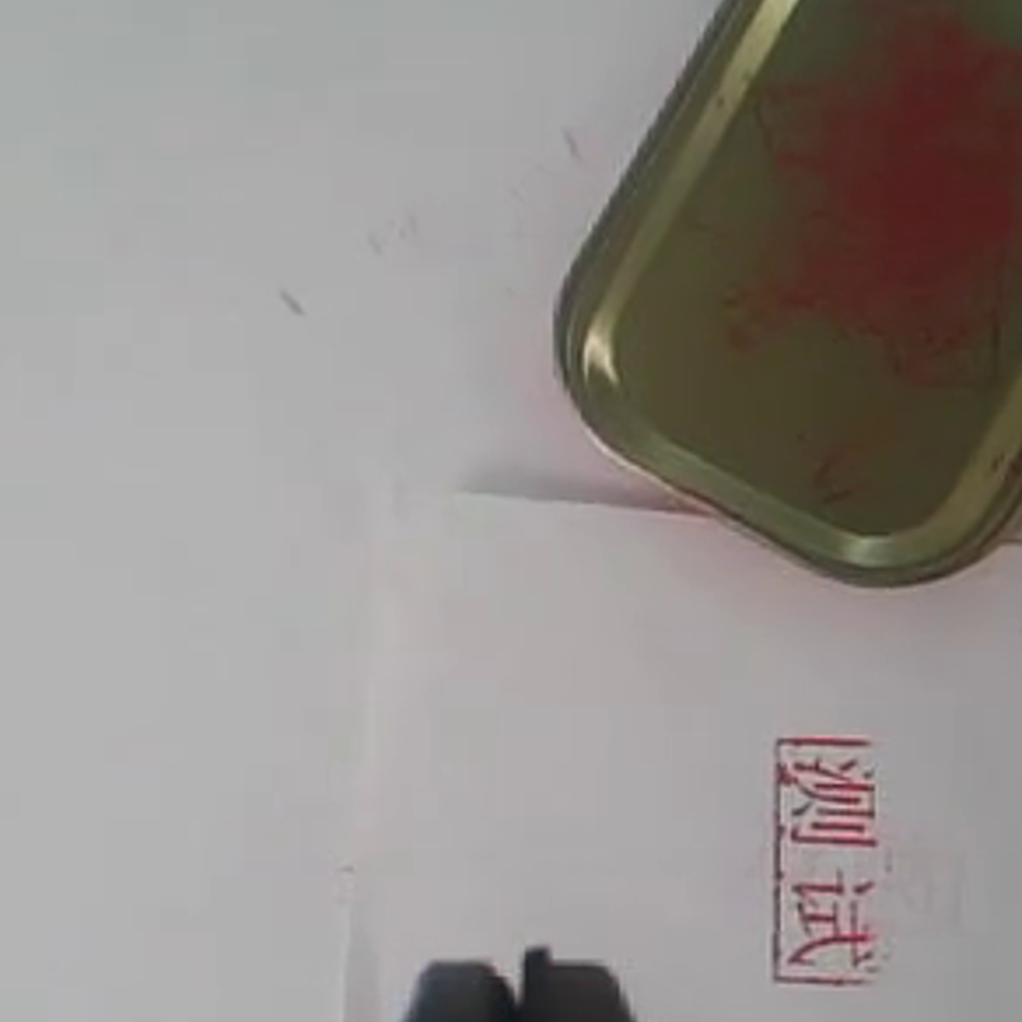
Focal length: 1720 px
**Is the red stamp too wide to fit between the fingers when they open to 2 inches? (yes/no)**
no

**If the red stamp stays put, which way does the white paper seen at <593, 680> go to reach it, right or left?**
right

